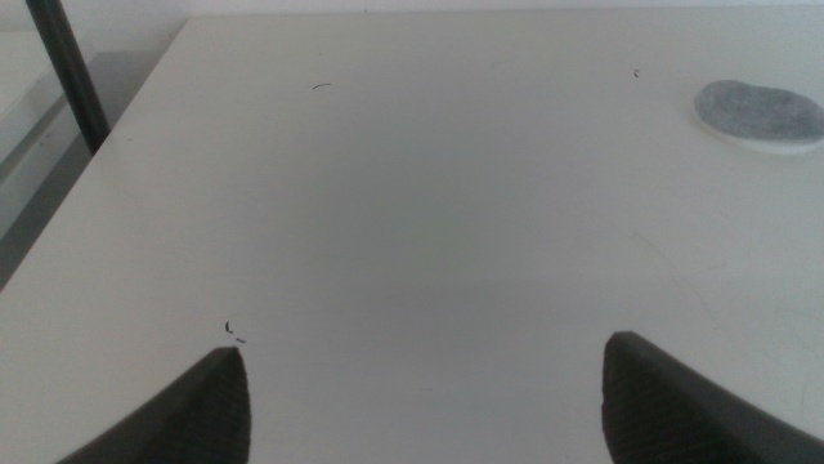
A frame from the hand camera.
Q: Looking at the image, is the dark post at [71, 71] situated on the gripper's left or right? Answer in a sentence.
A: The answer is left.
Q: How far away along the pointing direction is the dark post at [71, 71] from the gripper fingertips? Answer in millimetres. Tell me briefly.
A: Still 296 millimeters.
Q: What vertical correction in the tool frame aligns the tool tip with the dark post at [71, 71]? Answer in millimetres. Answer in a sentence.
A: Nudge it 27 millimeters up.
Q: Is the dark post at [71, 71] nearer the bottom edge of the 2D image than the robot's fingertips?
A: No.
